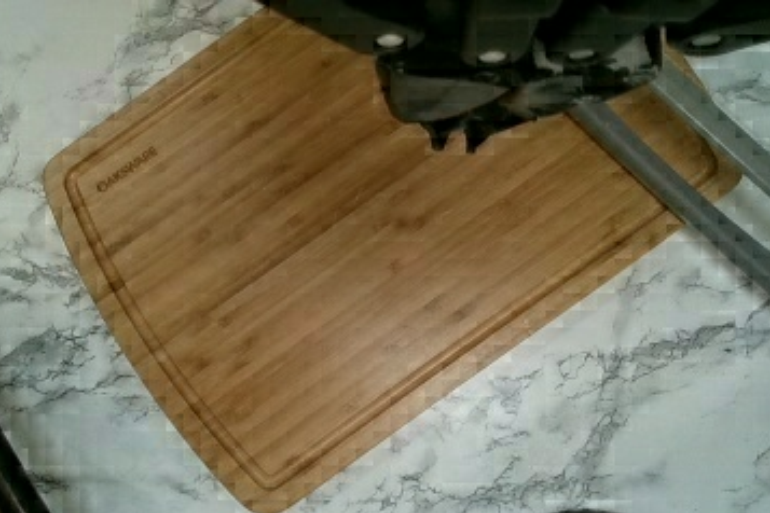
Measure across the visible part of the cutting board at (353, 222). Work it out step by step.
True size: about 29.3 cm
Endpoints: (222, 37), (464, 378)
Apparent size = sqrt((464 - 222)^2 + (378 - 37)^2) = 418 px
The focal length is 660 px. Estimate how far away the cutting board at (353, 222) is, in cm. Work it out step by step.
Depth = focal length * true size / apparent size = 660 * 29.3 / 418 = 46.3 cm
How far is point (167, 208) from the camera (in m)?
0.462
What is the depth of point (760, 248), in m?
0.413
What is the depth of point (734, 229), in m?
0.415
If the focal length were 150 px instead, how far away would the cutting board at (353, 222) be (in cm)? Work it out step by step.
Depth = focal length * true size / apparent size = 150 * 29.3 / 418 = 10.5 cm
